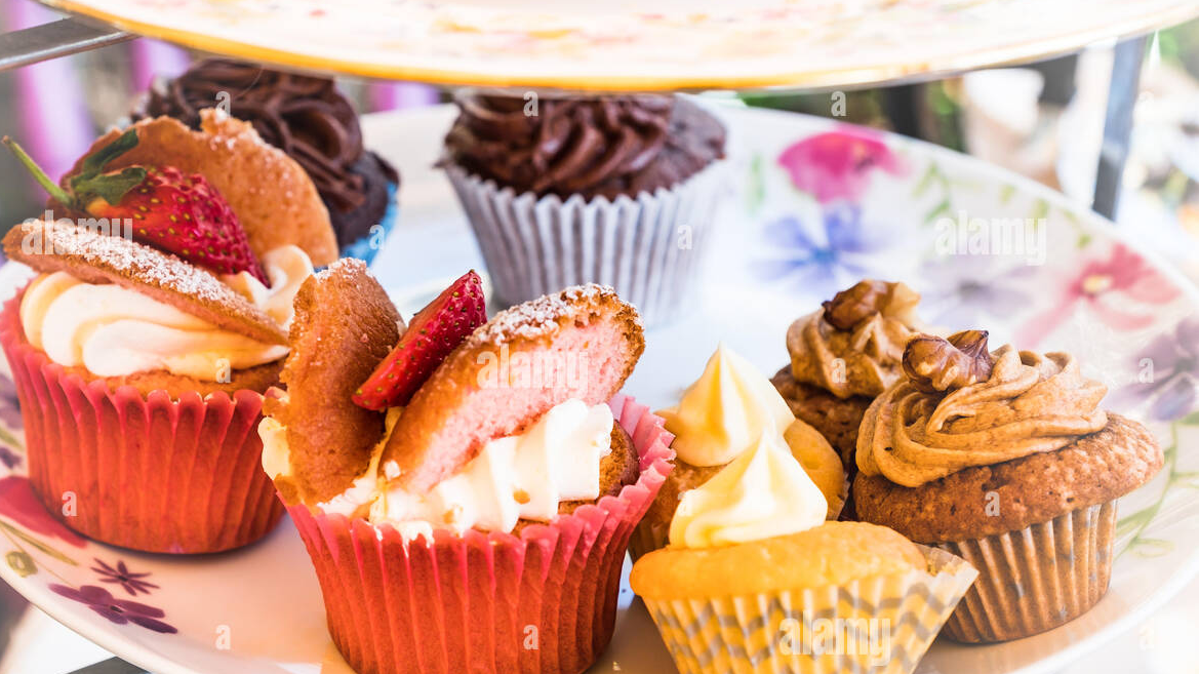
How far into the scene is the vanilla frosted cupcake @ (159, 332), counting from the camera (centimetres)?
Approximately 38.1cm.
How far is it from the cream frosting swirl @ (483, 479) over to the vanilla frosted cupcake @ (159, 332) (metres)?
Approximately 0.084m.
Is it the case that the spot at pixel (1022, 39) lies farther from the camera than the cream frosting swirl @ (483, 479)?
Nope.
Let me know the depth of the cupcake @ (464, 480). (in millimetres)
Approximately 339mm.
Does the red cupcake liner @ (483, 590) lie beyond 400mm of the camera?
Nope.
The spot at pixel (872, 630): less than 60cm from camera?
Yep.
